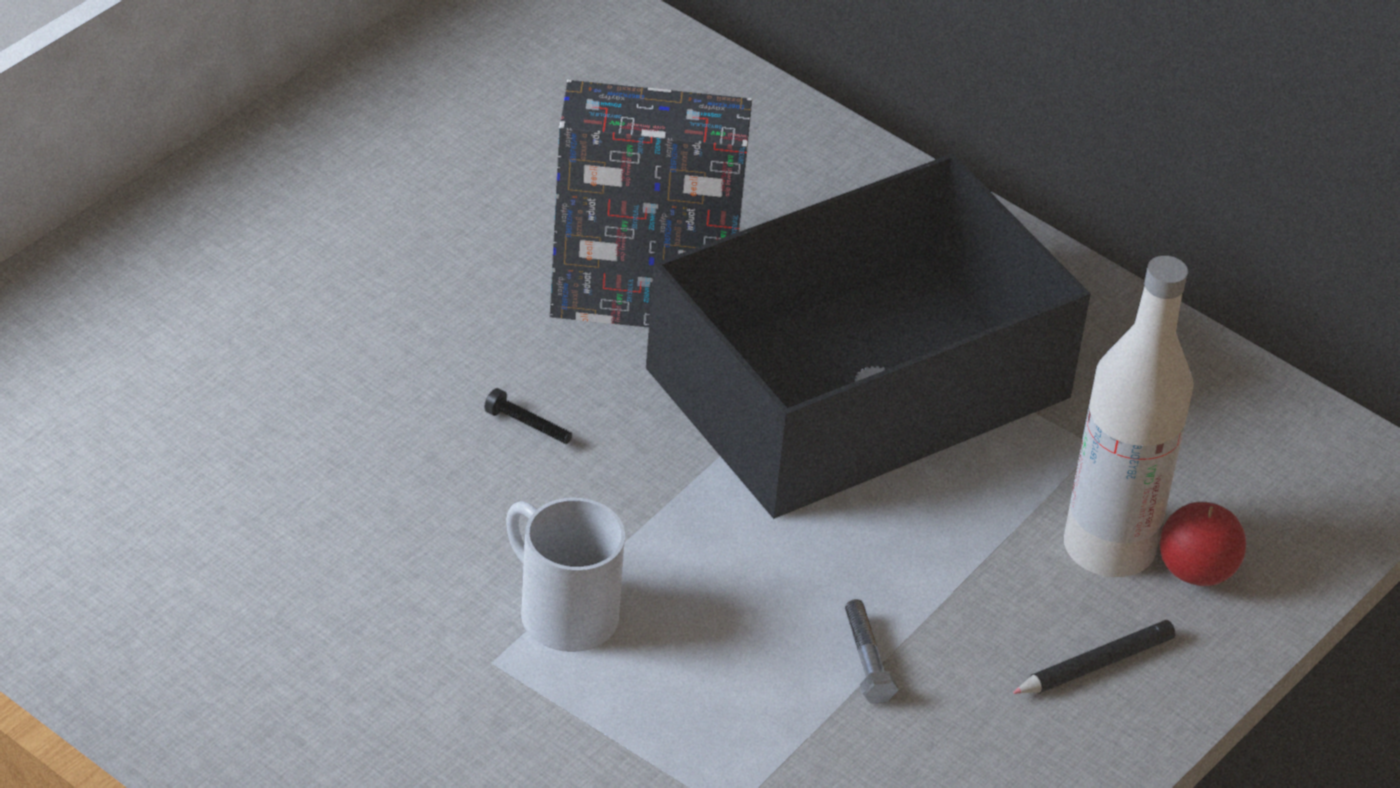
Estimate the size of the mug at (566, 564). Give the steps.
True size ~ 11.9 cm
Opposite edges: (566, 498), (566, 651)
Size in pixels = 651 - 498 = 153 px
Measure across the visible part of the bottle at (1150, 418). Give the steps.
True size ~ 7.5 cm
Opposite edges: (1089, 405), (1184, 426)
Size in pixels = sqrt((1184 - 1089)**2 + (426 - 405)**2) = 97 px
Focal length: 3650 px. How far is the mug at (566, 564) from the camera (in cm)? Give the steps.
Distance = focal length * true size / size in pixels = 3650 * 11.9 / 153 = 283.9 cm
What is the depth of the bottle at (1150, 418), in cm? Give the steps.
Distance = focal length * true size / size in pixels = 3650 * 7.5 / 97 = 282.2 cm
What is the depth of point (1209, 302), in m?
3.315
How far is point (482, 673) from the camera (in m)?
2.820
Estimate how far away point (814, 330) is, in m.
3.119
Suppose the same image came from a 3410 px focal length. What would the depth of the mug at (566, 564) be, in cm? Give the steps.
Distance = focal length * true size / size in pixels = 3410 * 11.9 / 153 = 265.2 cm
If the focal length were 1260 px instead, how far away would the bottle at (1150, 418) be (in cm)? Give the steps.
Distance = focal length * true size / size in pixels = 1260 * 7.5 / 97 = 97.4 cm
